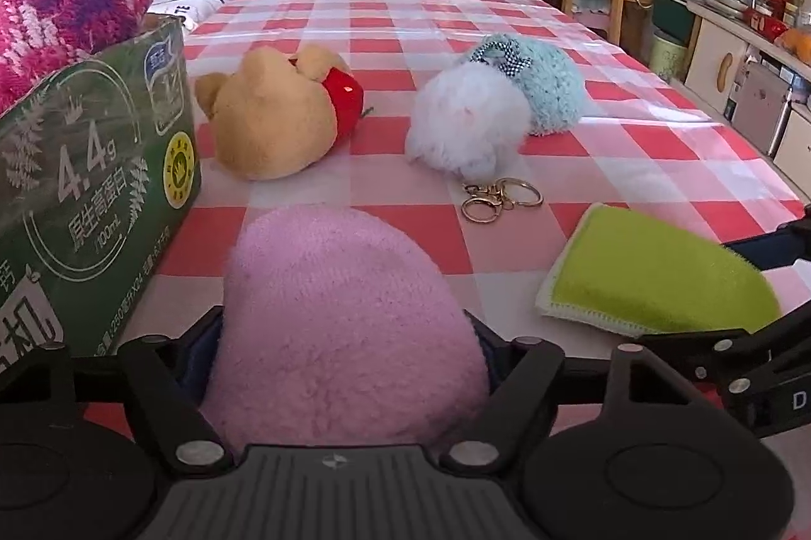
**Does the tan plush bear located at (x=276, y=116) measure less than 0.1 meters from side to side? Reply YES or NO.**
YES.

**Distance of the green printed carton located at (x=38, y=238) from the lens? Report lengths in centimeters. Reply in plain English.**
The distance between the lens and the green printed carton located at (x=38, y=238) is 11.4 centimeters.

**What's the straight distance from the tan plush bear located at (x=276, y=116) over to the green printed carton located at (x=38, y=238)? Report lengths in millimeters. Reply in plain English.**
The segment joining the tan plush bear located at (x=276, y=116) and the green printed carton located at (x=38, y=238) has a length of 134 millimeters.

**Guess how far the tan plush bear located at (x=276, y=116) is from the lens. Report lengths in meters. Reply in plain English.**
The estimated depth of the tan plush bear located at (x=276, y=116) from the camera is 0.223 meters.

